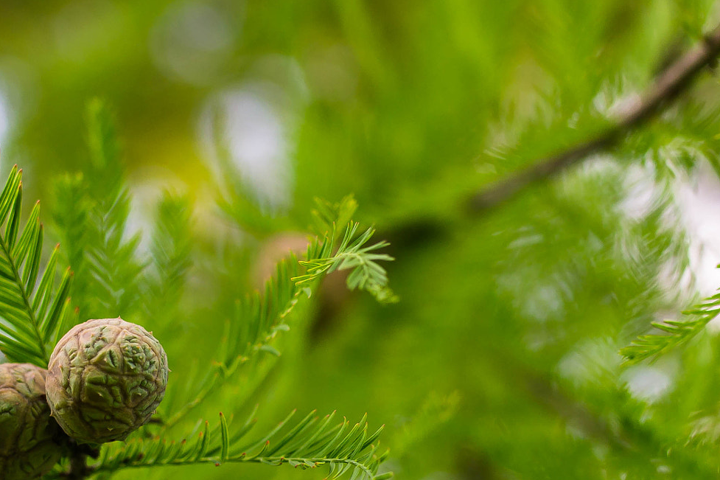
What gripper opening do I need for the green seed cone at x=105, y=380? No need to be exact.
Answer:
1 in
